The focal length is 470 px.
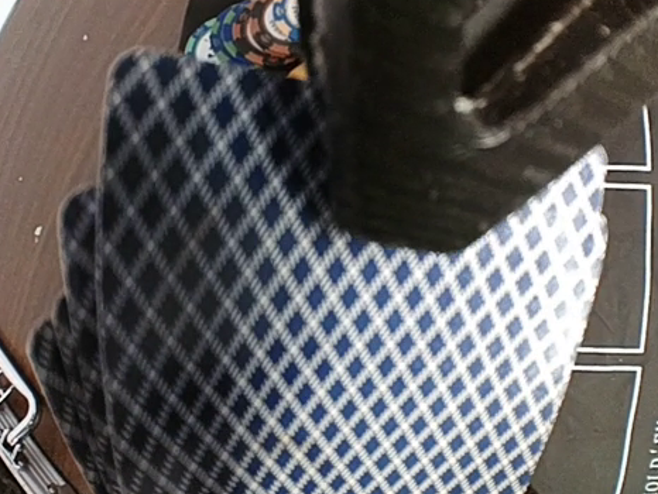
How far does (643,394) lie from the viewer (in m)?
0.165

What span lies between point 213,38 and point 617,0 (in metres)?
0.227

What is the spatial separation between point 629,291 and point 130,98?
19.5 cm

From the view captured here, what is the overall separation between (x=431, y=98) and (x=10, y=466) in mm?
346

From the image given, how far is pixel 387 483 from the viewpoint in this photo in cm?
6.0

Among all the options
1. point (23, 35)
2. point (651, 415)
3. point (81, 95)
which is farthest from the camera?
point (23, 35)

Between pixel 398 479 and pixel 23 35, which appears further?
pixel 23 35

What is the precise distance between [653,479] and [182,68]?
0.757ft

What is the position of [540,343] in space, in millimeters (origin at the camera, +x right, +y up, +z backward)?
(28, -13, -58)

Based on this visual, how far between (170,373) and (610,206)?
186 millimetres

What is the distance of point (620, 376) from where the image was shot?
16.9 centimetres

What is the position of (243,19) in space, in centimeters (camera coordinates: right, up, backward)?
(-4.4, 11.3, -21.6)

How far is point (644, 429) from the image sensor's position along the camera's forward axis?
0.163 meters

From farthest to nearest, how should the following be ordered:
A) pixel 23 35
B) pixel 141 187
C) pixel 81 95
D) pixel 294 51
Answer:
pixel 23 35, pixel 81 95, pixel 294 51, pixel 141 187

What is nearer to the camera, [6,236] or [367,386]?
[367,386]

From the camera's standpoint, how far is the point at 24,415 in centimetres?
28.2

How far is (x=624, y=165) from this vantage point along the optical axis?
171 millimetres

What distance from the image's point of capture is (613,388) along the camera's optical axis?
170 mm

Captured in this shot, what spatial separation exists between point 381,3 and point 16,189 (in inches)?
14.08

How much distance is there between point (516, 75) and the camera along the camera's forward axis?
37 mm

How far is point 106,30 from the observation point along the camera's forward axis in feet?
0.909

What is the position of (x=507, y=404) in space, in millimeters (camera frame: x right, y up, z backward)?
(24, -22, -60)

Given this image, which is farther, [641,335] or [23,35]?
[23,35]
